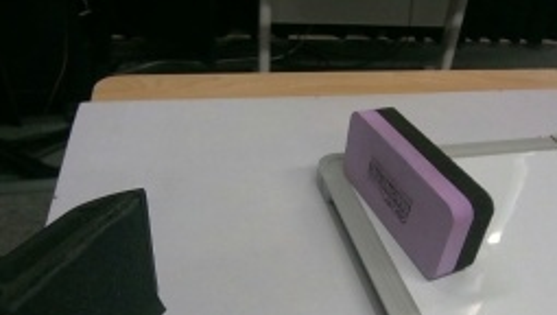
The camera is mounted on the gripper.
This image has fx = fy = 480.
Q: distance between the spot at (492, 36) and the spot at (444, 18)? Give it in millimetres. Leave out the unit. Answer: 820
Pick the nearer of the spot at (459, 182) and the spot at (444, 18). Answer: spot at (459, 182)
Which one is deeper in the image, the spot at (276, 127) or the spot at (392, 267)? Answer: spot at (276, 127)
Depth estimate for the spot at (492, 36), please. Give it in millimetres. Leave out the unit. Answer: 2511
